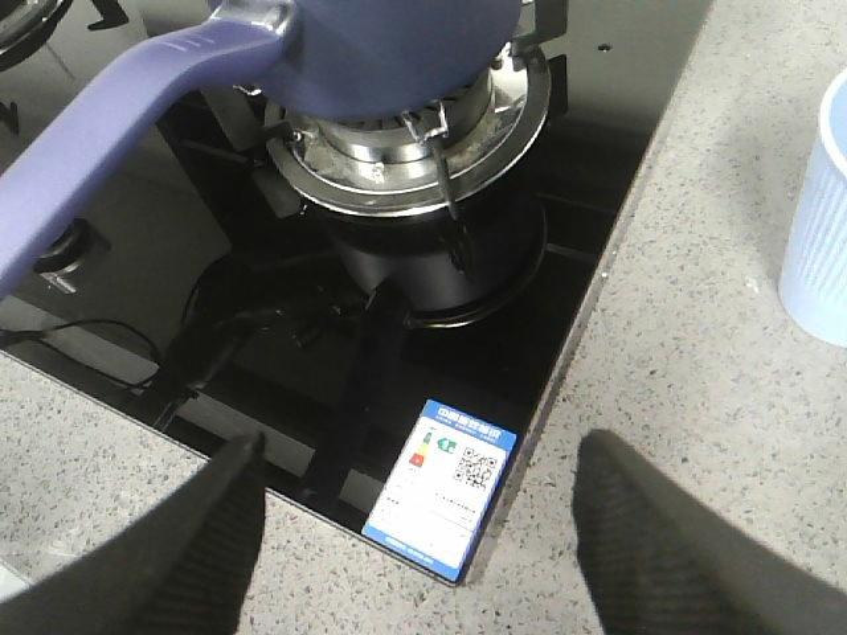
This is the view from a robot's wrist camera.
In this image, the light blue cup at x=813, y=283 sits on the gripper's right.
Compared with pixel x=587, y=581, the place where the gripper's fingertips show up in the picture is higher.
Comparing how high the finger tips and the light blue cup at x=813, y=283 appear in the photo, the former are lower.
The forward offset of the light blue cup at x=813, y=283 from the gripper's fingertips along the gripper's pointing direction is 15.2 centimetres.
